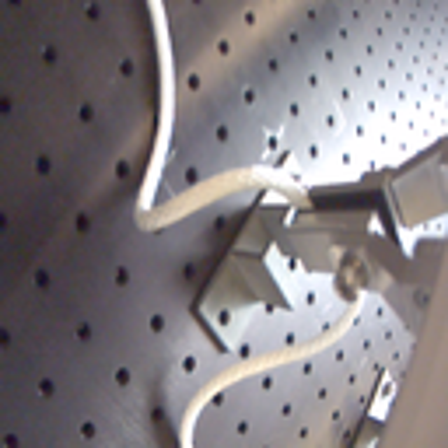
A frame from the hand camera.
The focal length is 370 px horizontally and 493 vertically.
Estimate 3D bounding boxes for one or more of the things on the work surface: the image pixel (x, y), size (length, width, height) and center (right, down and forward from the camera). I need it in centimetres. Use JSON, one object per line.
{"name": "metal bracket", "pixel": [253, 271], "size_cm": [6.6, 4.1, 2.9], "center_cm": [1.9, 1.9, 18.3]}

